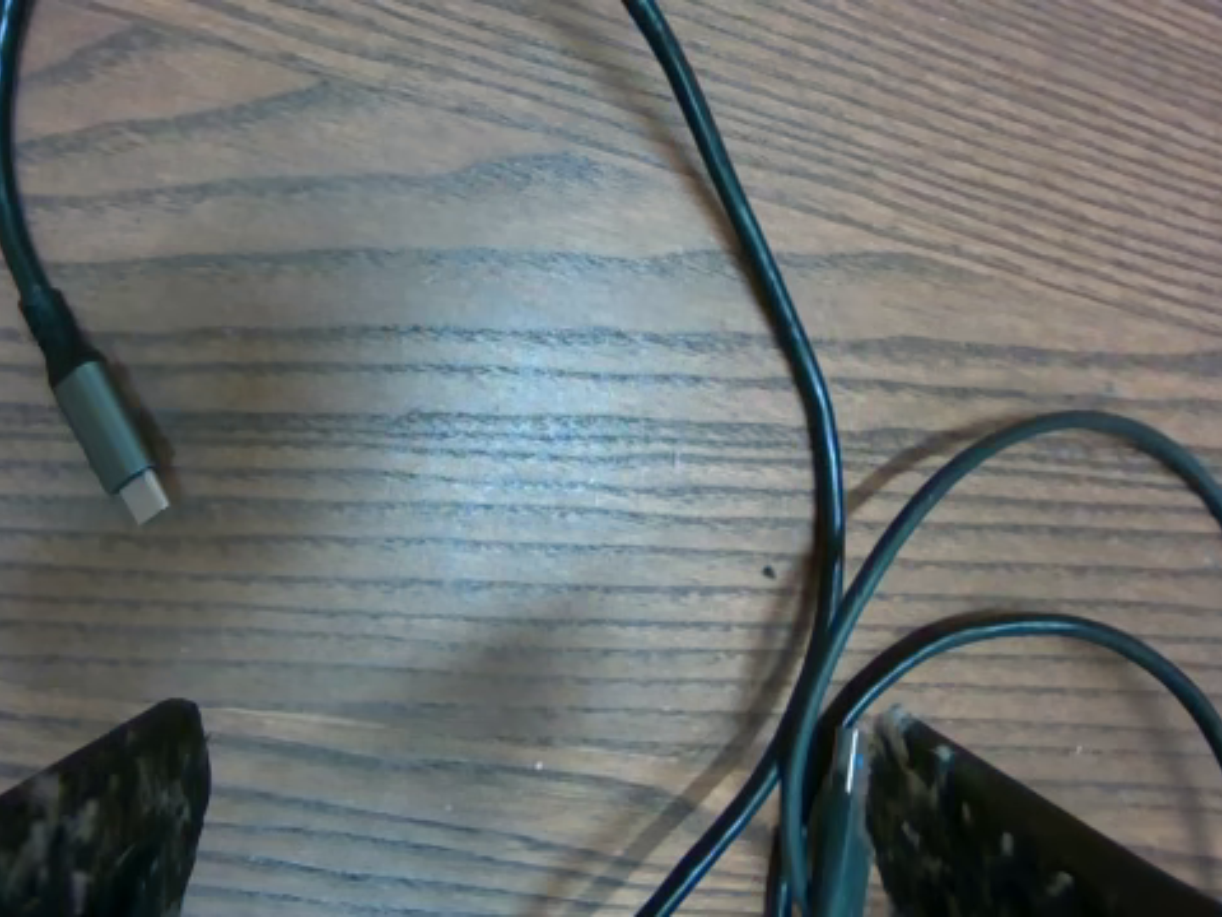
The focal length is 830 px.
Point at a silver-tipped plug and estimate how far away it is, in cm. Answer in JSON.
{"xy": [85, 393], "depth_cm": 13.9}
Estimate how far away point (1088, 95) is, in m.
0.200
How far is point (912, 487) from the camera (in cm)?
18.8
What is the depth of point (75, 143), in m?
0.146
